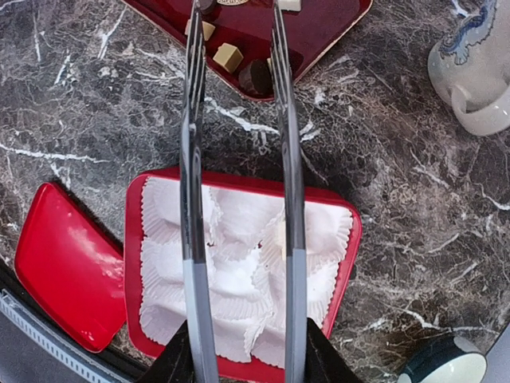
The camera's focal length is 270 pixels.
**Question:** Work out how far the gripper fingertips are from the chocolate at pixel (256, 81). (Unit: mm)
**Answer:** That's about 182 mm.

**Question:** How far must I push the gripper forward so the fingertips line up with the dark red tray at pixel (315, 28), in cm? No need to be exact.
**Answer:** That'd be 20 cm.

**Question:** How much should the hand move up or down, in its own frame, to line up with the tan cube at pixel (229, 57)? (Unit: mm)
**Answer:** The TCP, moving up or down in the gripper's own frame to center on the tan cube at pixel (229, 57), needs to go 98 mm up.

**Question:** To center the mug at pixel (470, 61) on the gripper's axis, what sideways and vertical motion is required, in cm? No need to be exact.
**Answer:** The sideways and vertical offset from the gripper's axis to the mug at pixel (470, 61) is 16 cm right and 11 cm up.

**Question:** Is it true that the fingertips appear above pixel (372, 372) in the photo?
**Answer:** Yes.

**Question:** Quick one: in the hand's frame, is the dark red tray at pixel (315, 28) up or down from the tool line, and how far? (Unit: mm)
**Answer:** The gripper's vertical error to the dark red tray at pixel (315, 28), expressed in its own frame, is 130 mm up.

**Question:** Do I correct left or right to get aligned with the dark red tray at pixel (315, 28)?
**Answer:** It's right for the dark red tray at pixel (315, 28).

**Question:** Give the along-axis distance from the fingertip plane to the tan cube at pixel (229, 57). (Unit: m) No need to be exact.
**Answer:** 0.17 m more.

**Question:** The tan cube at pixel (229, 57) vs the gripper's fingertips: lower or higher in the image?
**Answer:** The tan cube at pixel (229, 57) is higher in the image.

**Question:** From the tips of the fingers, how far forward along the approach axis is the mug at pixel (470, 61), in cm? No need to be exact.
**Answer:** 10 cm forward.

